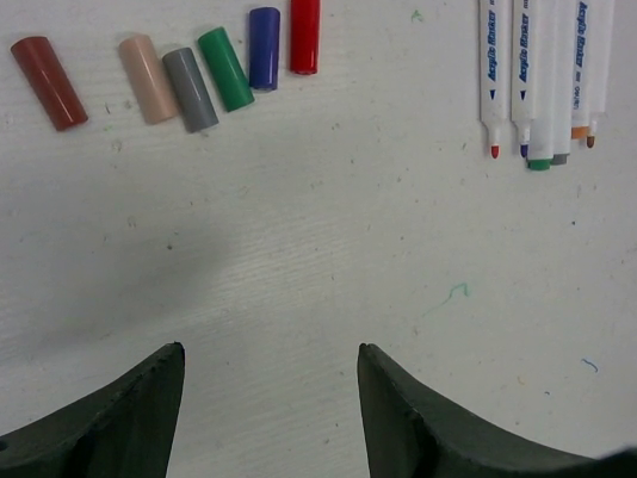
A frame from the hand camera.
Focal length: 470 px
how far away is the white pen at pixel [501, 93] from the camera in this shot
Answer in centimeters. 23.9 centimeters
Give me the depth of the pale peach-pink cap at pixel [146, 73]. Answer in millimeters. 172 millimeters
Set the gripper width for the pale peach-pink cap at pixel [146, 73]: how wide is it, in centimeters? 1.3 centimeters
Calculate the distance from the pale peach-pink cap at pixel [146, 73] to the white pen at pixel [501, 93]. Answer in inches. 6.9 inches
